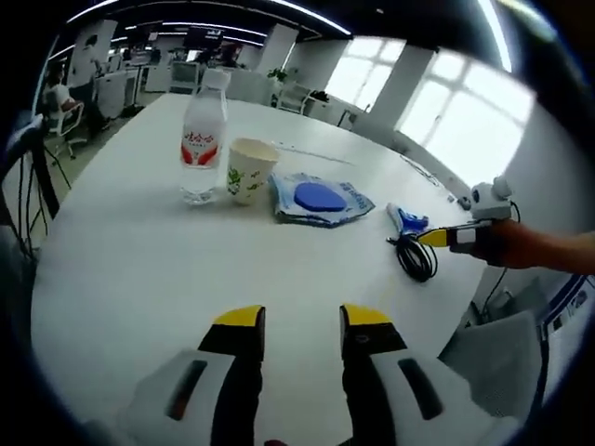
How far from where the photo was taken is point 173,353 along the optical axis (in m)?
0.11

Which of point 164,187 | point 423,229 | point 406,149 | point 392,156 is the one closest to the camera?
point 164,187

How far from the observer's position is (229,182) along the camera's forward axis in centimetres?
26.1

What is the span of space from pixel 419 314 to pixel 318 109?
3455 millimetres

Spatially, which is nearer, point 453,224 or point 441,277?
point 441,277

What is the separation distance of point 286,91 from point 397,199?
122.57 inches

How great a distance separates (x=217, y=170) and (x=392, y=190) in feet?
1.87

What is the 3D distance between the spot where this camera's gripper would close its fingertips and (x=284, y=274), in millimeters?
99

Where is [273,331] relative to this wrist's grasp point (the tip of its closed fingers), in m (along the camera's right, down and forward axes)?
(-0.026, 0.054, 0.041)

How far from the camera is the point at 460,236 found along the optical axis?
0.22m

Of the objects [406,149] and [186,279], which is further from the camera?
[406,149]

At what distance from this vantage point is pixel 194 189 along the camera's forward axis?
0.23m

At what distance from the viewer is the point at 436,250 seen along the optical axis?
0.43 m

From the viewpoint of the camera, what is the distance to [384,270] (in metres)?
0.29

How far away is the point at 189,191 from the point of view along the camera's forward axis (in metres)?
0.23

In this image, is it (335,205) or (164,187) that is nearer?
(164,187)

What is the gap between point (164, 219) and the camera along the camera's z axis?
0.665 feet

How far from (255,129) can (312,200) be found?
1.215 ft

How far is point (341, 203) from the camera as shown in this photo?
36.9cm

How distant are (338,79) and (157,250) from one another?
4713 mm

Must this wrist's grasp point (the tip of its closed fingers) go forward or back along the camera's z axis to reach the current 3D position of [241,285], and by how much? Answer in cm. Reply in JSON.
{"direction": "forward", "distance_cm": 6.4}

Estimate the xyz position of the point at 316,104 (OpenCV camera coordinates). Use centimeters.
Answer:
(22.3, -199.3, 293.4)

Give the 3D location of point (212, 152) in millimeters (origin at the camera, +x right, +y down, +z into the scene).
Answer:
(-106, -80, 202)

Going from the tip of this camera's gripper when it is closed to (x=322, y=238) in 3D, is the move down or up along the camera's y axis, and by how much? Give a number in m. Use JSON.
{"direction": "up", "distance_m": 0.025}

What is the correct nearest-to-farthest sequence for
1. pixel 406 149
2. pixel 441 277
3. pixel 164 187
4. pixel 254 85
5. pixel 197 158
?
pixel 197 158, pixel 164 187, pixel 441 277, pixel 254 85, pixel 406 149

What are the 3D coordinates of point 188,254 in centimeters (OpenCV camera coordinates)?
(-12.6, 3.6, 18.7)

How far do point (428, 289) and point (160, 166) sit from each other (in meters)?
0.53
